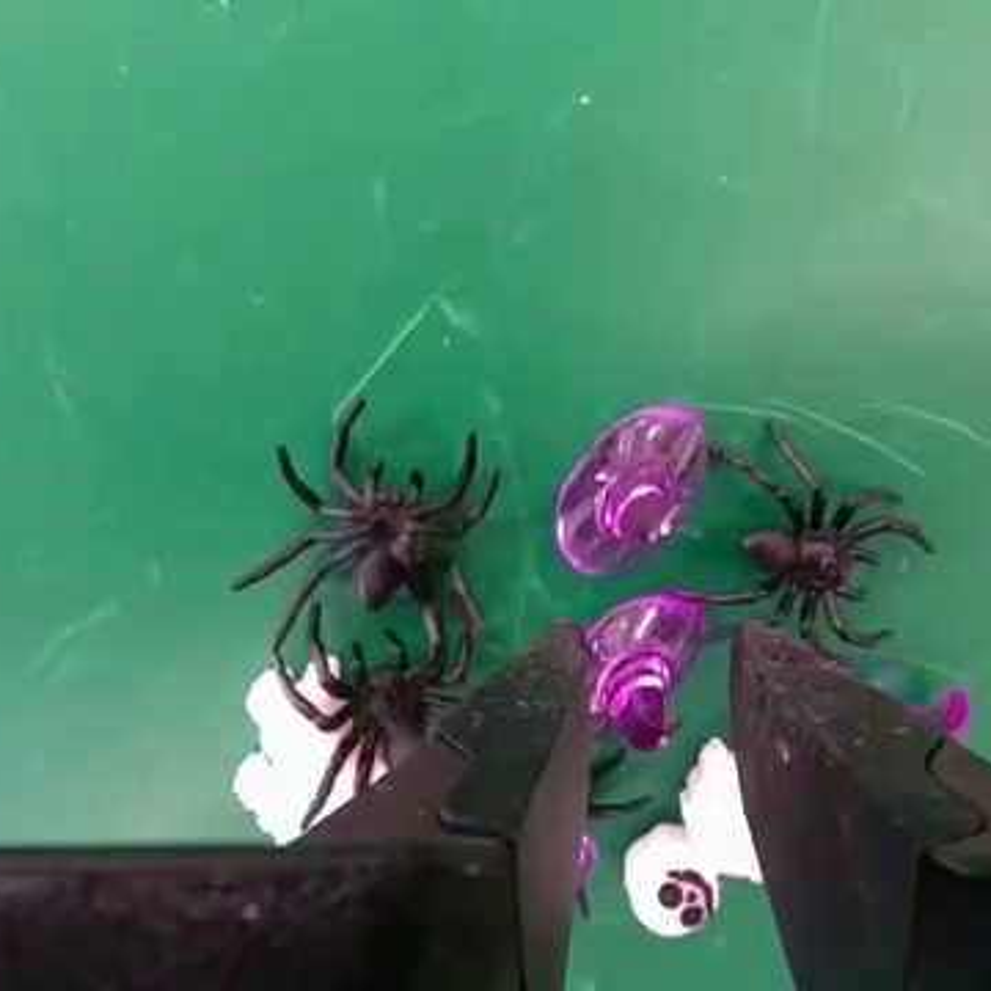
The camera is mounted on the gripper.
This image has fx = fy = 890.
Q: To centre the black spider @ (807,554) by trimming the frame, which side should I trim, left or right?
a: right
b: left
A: b
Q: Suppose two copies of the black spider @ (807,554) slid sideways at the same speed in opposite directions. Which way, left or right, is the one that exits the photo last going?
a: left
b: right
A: a
